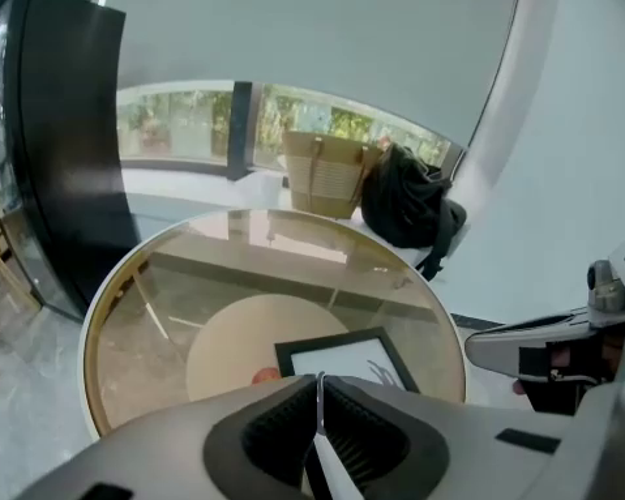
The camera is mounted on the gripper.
Is a brown paper bag visible?
yes
Looking at this photo, is point x=466, y=346 or point x=350, y=110 farther from where the picture was taken?
point x=350, y=110
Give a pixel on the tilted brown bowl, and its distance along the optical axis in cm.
I can't spot any tilted brown bowl.
What's the distance from my viewpoint to point x=379, y=236? A rough figure will do.
approx. 68 centimetres
